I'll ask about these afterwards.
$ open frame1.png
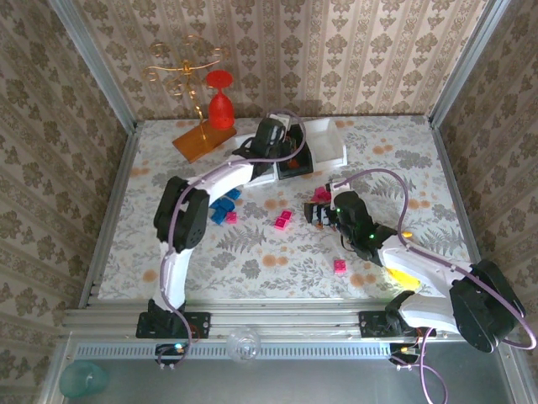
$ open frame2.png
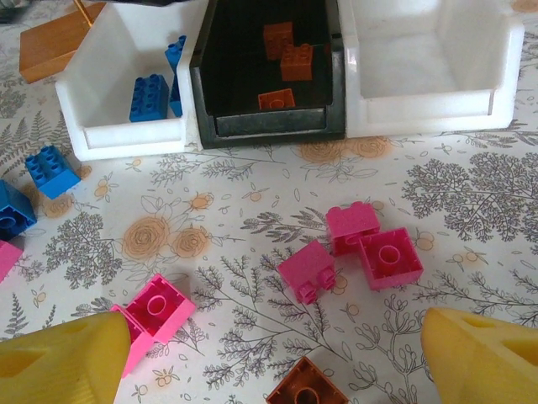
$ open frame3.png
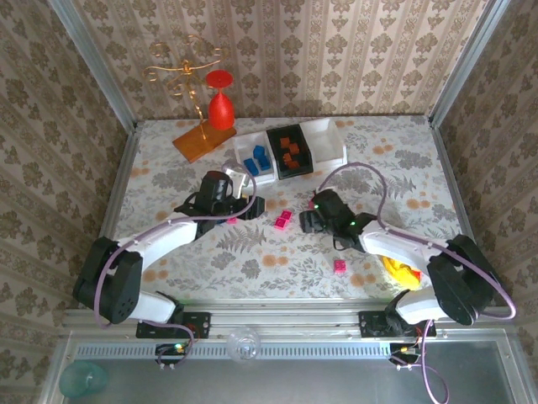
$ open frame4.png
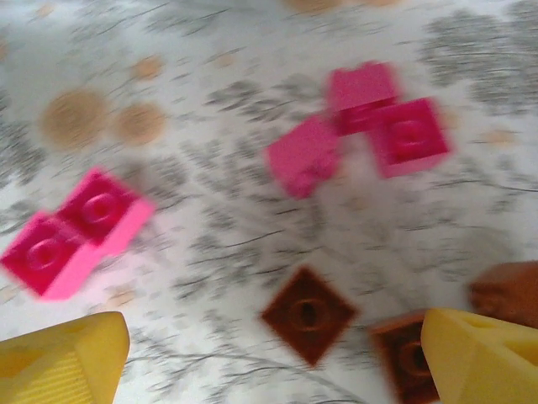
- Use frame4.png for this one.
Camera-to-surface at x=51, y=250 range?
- 15.4 cm.
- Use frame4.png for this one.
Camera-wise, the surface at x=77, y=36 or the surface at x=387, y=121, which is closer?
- The surface at x=387, y=121.
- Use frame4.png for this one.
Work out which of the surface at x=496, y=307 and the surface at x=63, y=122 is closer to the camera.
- The surface at x=496, y=307.
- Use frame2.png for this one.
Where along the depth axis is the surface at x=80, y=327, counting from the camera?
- 8.1 cm.
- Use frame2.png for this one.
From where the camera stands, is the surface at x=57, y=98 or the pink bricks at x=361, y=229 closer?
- The pink bricks at x=361, y=229.
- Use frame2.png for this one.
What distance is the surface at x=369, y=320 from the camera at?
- 21.0 cm.
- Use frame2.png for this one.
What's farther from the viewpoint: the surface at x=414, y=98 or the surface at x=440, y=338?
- The surface at x=414, y=98.
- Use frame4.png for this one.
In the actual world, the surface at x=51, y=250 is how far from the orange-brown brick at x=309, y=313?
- 12.5 cm.
